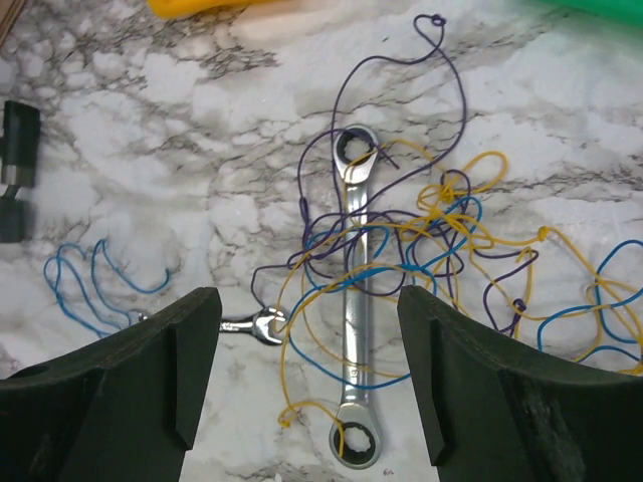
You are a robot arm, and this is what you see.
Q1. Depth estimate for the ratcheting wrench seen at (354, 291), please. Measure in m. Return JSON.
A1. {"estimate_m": 0.269}

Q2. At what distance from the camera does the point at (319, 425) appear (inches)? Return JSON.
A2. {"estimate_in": 11.1}

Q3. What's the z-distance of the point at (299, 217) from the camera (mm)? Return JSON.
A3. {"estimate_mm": 288}

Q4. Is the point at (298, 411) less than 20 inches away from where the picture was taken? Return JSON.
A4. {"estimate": true}

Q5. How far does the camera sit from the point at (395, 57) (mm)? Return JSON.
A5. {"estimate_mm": 270}

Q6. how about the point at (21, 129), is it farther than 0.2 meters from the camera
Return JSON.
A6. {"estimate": true}

